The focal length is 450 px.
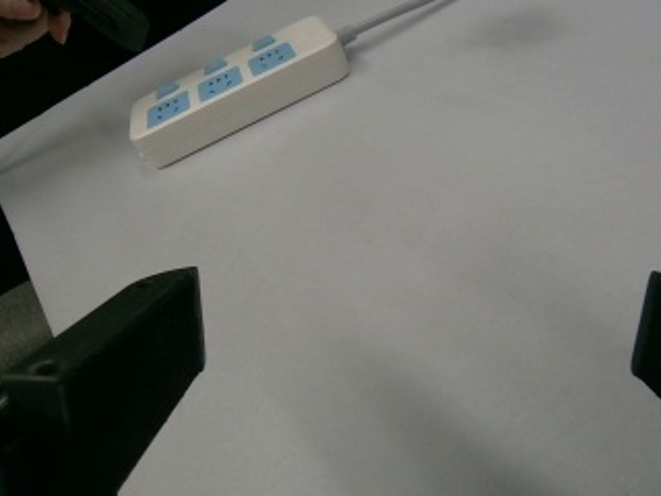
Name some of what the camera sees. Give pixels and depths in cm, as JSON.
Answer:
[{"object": "strip", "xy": [238, 87], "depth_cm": 31.7}]

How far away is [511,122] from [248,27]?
0.330 metres

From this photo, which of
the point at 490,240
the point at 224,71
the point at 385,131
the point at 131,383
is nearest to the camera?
the point at 131,383

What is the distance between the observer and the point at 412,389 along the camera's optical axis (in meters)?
0.168

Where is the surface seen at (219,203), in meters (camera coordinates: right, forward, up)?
(-0.068, 0.290, 0.028)

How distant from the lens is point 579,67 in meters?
0.240

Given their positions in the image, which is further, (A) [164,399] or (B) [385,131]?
(B) [385,131]

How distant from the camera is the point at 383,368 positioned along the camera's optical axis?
17.8 centimetres

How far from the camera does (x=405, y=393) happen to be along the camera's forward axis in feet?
0.551

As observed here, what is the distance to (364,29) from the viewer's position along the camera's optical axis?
351mm

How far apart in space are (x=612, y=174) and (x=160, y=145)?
0.286 m

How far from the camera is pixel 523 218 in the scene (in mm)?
194

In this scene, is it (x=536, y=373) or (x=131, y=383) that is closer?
(x=131, y=383)

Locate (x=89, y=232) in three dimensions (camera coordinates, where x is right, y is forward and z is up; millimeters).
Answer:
(-166, 328, 11)

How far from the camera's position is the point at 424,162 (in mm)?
242

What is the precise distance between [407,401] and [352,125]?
0.183 m

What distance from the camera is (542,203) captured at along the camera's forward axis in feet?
0.639

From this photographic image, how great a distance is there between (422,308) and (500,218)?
5.7 cm
